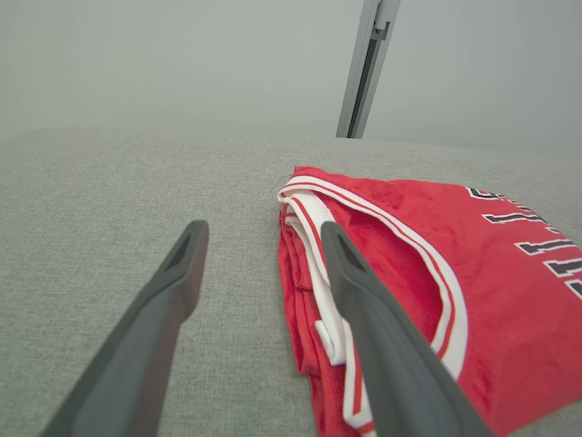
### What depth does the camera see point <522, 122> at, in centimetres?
77.5cm

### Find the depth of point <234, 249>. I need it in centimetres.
22.1cm

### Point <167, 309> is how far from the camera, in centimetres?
7.1cm

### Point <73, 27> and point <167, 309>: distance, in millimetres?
762mm

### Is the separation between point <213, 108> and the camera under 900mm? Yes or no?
yes

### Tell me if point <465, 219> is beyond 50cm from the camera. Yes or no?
no

